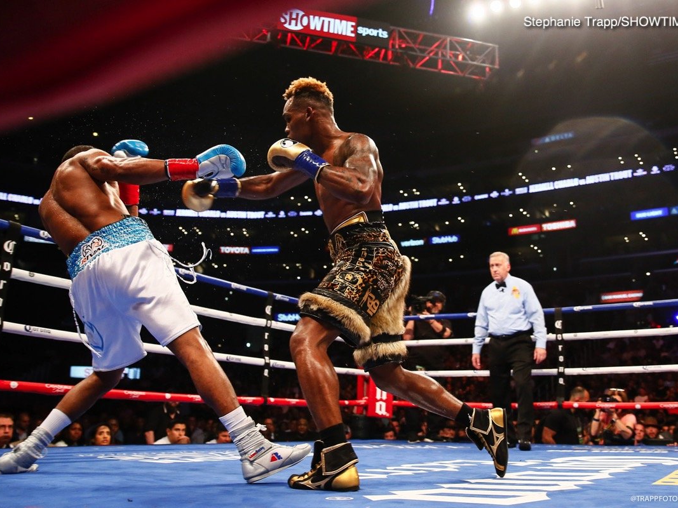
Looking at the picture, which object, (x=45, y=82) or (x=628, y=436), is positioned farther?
(x=45, y=82)

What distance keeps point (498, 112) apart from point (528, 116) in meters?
1.24

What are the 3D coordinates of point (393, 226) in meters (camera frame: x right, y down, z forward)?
(2.28, -1.15, 24.30)

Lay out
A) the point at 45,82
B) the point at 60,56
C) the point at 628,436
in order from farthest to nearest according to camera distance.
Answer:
the point at 45,82 → the point at 60,56 → the point at 628,436

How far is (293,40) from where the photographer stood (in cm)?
1307

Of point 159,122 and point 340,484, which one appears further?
point 159,122

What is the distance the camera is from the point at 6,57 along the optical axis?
30.1 ft

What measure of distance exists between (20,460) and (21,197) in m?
19.0

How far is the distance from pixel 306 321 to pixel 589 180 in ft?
68.3

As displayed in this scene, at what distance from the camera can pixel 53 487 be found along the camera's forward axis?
164 cm

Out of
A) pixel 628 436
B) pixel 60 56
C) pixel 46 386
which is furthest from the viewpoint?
pixel 60 56

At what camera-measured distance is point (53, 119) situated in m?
16.8

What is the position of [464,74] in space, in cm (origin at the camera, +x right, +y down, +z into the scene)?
(313, -449, 1460)

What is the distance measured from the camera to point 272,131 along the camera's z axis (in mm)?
18263

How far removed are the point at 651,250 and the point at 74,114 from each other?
19.1m

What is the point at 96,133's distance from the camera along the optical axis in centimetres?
1790

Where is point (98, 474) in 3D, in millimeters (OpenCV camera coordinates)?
(-843, 772, 2013)

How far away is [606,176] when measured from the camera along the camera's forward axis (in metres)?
20.3

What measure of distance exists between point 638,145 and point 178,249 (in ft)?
55.9

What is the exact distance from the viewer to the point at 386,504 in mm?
1395

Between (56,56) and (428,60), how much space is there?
27.9ft

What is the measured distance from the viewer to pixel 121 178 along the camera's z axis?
201cm
